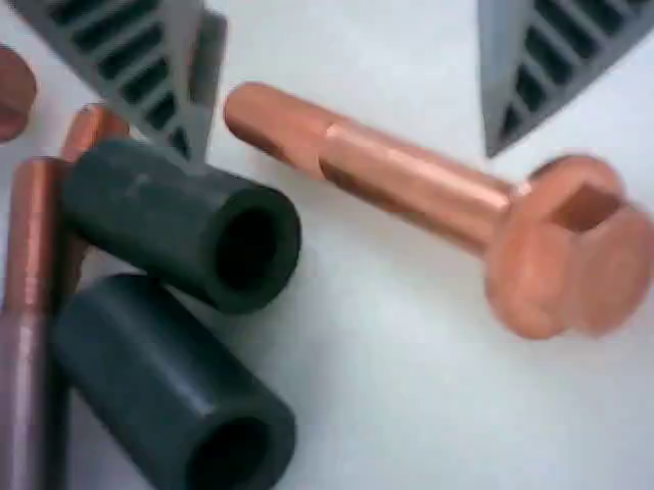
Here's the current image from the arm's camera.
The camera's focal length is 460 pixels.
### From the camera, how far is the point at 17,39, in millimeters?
roughly 110mm

